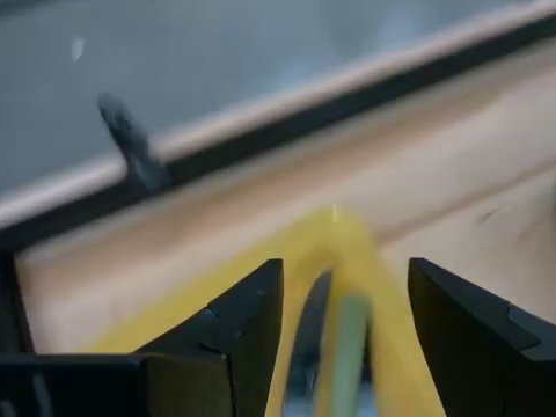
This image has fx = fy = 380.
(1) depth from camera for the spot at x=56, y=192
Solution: Around 27.0 cm
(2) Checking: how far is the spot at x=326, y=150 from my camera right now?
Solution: Around 28.0 cm
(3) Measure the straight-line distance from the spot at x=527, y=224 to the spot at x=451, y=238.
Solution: Around 5.7 cm
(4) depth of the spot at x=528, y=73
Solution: Around 28.5 cm
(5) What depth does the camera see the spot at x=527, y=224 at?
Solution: Around 25.0 cm
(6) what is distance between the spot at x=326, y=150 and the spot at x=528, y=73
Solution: Around 18.0 cm
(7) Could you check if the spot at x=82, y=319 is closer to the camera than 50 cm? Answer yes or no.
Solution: Yes
